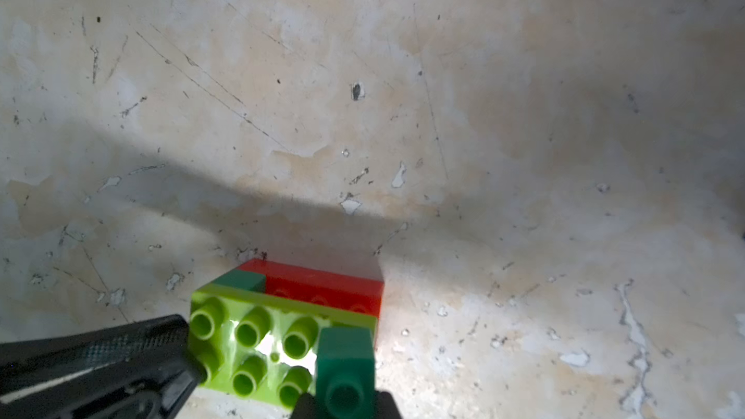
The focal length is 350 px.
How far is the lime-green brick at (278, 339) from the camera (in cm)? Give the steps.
Real size ≈ 3.2 cm
Edge pixels: (266, 401), (287, 298)
Size in the image = sqrt((287 - 266)^2 + (401 - 298)^2) = 105 px
Distance from the camera = focal length * real size / size in the image = 350 * 3.2 / 105 = 10.7 cm
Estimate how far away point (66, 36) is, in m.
0.172
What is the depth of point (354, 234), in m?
0.154
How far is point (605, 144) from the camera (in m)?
0.134
